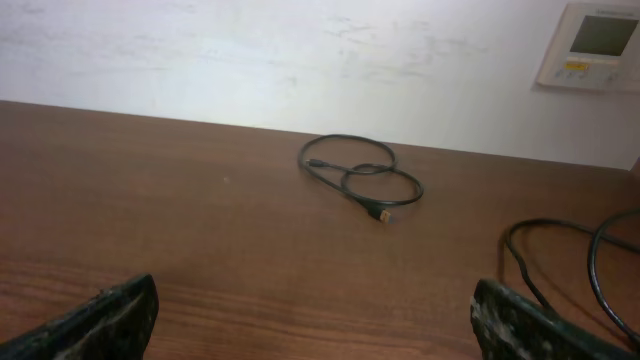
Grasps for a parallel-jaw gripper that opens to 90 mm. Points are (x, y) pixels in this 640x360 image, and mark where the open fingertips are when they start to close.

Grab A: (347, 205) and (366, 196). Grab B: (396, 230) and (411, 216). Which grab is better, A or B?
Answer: A

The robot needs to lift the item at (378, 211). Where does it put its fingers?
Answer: [[352, 211], [362, 192]]

